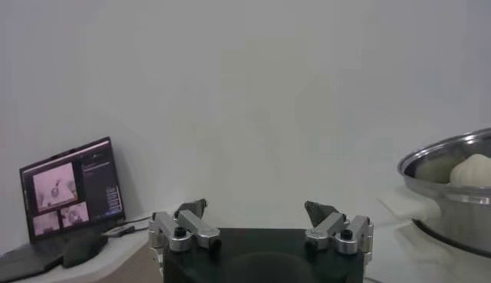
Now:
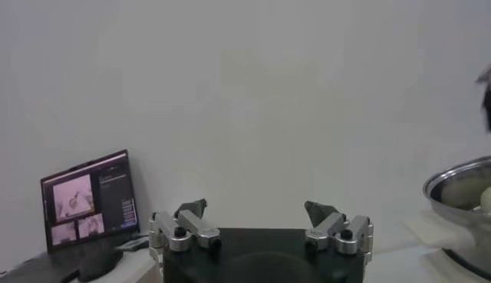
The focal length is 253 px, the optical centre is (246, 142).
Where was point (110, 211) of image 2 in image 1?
[94, 199]
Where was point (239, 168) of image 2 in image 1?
[224, 153]
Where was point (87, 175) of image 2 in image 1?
[69, 164]
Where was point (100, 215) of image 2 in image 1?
[83, 204]
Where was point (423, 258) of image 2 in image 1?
[396, 231]
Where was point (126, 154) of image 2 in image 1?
[109, 141]
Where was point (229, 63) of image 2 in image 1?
[212, 48]
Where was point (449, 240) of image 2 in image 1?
[417, 211]
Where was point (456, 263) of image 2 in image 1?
[424, 233]
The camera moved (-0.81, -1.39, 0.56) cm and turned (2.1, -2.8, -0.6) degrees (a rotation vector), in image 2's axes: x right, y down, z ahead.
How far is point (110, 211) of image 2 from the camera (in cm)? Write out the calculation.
In image 1: (94, 199)
Lens distortion: small
Without the rotation = (94, 199) rotated by (-2.1, 2.8, 0.6) degrees = (109, 206)
Shift in y = 206 - 211 = -5 px, too small to triangulate
Depth by eye ≈ 74.8 cm
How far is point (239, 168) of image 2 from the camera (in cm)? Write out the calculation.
In image 1: (224, 153)
Lens distortion: small
Without the rotation = (224, 153) rotated by (-2.1, 2.8, 0.6) degrees = (236, 162)
Shift in y = 162 - 168 = -6 px, too small to triangulate
Depth by eye ≈ 71.0 cm
